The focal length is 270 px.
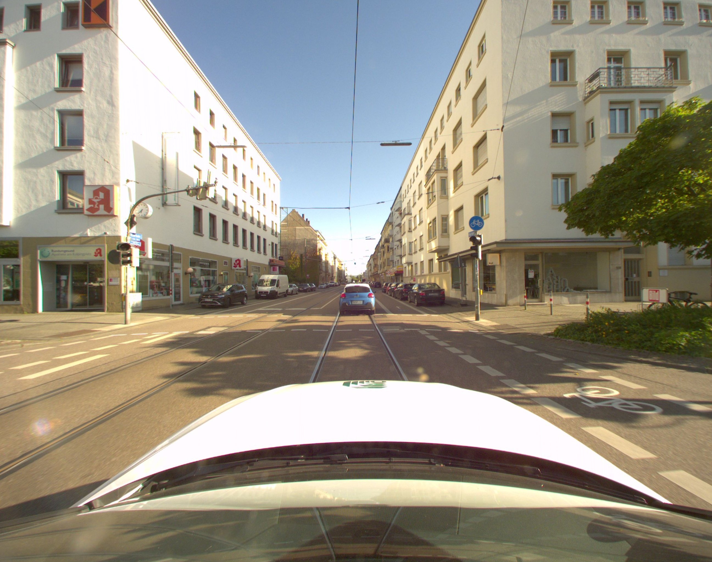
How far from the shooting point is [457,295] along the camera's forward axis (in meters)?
20.7

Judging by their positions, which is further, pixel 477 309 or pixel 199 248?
pixel 199 248

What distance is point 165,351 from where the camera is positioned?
6305 mm

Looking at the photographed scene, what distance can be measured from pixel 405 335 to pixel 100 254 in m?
16.3

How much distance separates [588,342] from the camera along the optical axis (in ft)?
21.0

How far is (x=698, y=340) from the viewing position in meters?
5.23

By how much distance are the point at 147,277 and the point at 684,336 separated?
71.9 feet

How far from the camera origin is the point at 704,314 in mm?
5891

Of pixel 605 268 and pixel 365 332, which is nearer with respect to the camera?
pixel 365 332

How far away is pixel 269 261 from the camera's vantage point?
120 feet

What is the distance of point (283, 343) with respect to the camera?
6673 millimetres

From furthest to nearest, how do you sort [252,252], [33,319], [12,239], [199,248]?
1. [252,252]
2. [199,248]
3. [12,239]
4. [33,319]

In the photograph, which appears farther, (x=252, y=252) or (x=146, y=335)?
(x=252, y=252)

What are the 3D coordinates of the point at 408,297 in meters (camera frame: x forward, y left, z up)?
(20.61, -3.68, -1.39)

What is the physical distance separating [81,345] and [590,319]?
13.5m

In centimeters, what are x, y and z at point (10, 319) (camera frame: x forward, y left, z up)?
(1182, 1556, -177)

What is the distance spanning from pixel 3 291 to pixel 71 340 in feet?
36.7

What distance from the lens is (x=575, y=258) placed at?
1703 centimetres

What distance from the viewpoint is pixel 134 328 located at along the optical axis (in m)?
10.1

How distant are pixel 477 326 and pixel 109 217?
18318mm

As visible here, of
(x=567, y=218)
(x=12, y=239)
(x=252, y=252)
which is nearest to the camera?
(x=567, y=218)

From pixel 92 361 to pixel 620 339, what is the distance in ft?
37.3

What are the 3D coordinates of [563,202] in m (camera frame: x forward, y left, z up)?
(8.80, -6.68, 2.51)
